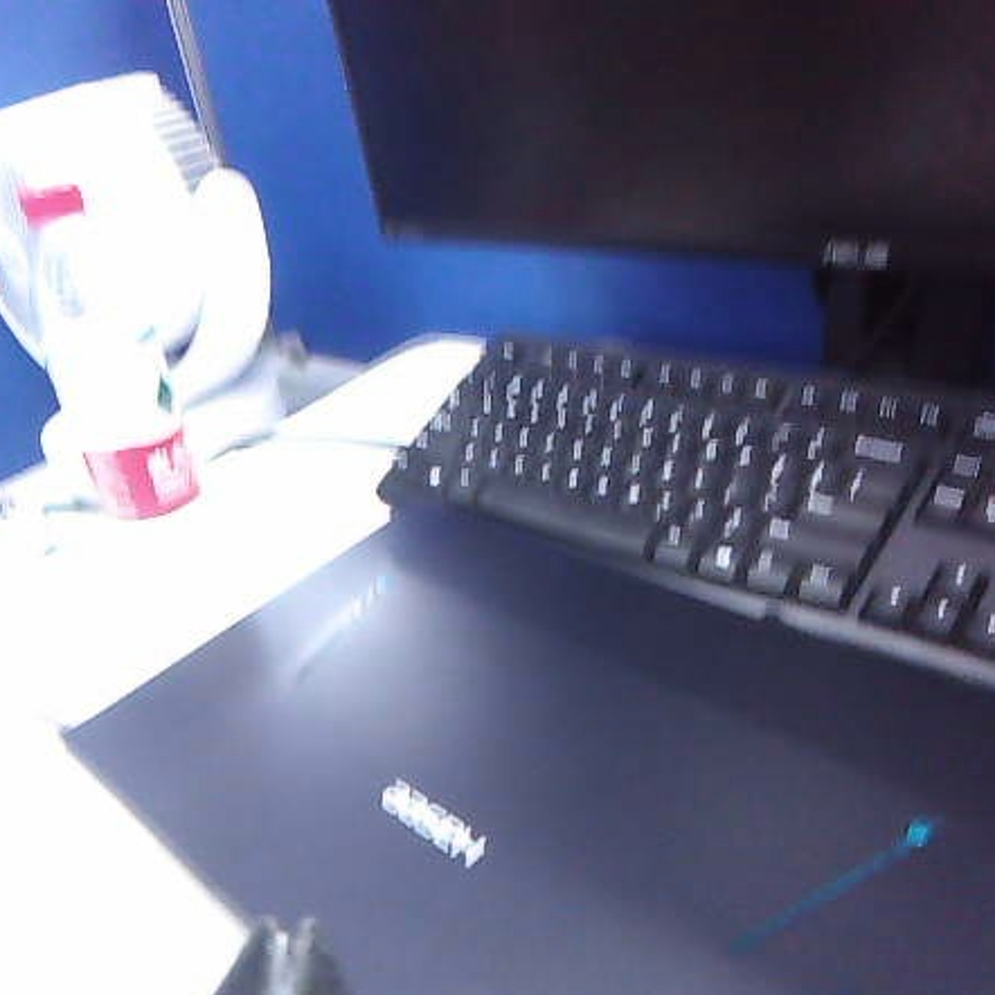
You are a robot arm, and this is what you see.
Question: Would the hand remain short of the lid at pixel 620,834 following a 30 centimeters forward move along its axis?
Answer: Nope.

Question: Tell me the sideways distance I'd have to cover to line up with the lid at pixel 620,834.
Answer: Roughly 8.7 centimeters to the right.

